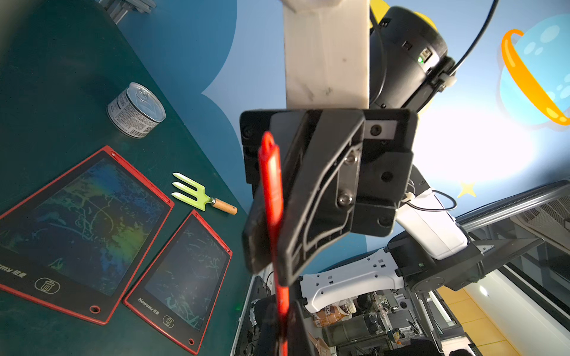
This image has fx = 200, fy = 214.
distance camera to the writing tablet seen at (78,235) ... 25.1 cm
remaining stroke from the gripper tips to the tin can ... 31.4 cm
the tin can horizontal side vs hand ... left
lateral gap from the fingertips to the writing tablet seen at (78,235) ... 25.6 cm left
Own-frame vertical gripper shift toward the tin can ... up
